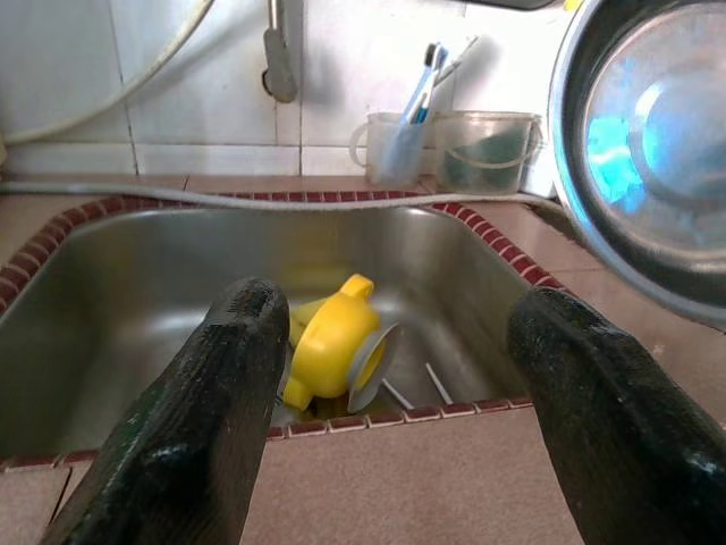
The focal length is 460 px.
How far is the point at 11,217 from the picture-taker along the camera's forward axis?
0.41m

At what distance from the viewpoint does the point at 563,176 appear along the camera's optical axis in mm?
181

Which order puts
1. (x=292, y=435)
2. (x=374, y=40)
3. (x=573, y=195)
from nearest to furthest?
(x=573, y=195) < (x=292, y=435) < (x=374, y=40)

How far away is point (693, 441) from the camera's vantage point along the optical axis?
58mm

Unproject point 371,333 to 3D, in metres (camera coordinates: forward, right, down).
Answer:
(0.438, 0.005, 0.061)

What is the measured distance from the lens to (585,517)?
2.83 inches

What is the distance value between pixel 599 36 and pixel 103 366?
47.2cm

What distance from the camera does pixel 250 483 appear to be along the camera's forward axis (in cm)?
7.6

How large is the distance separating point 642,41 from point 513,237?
0.915 feet

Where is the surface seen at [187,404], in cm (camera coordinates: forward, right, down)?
(6.1, -2.4, 1.8)

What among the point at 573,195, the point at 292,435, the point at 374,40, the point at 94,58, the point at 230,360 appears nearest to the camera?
the point at 230,360

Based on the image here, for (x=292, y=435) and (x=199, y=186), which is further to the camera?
(x=199, y=186)

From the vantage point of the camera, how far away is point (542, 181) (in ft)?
1.85

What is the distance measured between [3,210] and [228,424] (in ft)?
1.56

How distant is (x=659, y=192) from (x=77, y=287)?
44.5cm

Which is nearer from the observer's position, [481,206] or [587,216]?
[587,216]

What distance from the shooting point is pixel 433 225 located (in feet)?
1.74

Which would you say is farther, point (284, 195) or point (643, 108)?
point (284, 195)

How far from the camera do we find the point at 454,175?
0.52 metres

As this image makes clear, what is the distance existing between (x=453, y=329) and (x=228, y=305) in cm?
45.5

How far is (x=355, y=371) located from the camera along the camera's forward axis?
425 millimetres

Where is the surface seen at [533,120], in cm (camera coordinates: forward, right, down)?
(53.8, 19.8, -17.4)

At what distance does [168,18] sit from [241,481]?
523mm
